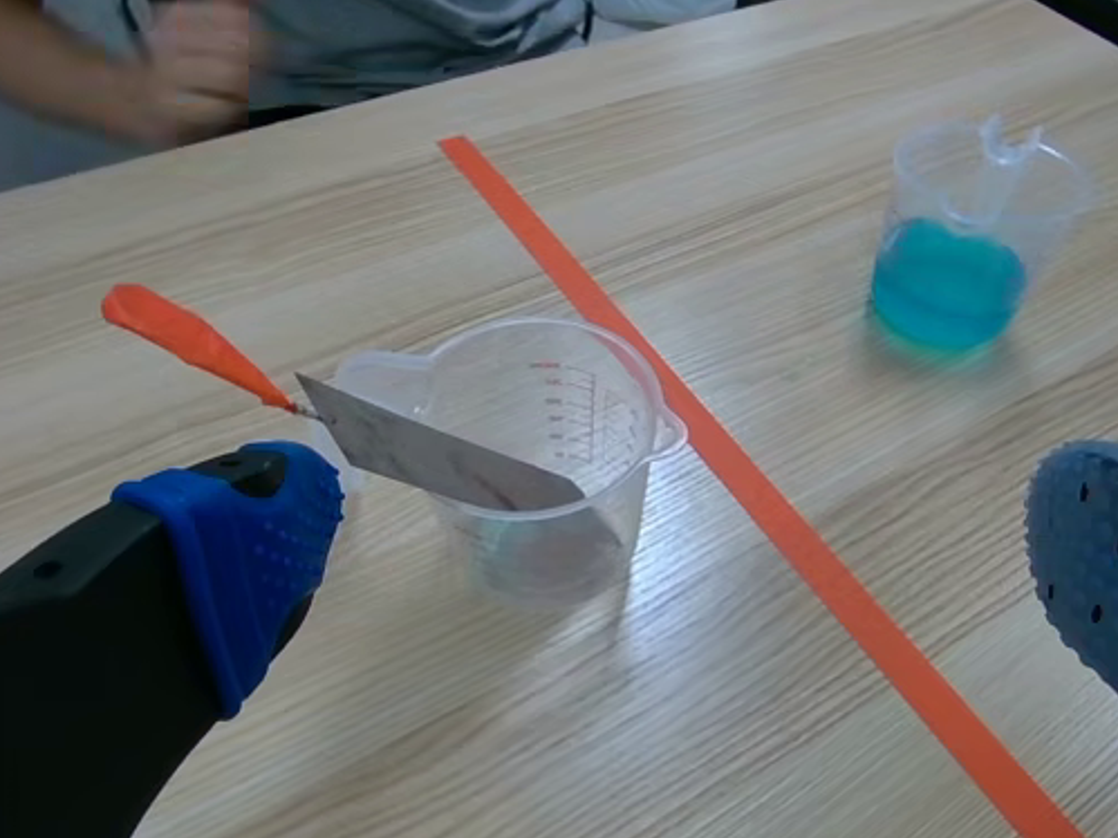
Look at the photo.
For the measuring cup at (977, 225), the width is 83mm.
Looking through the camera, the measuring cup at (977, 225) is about 401mm away.
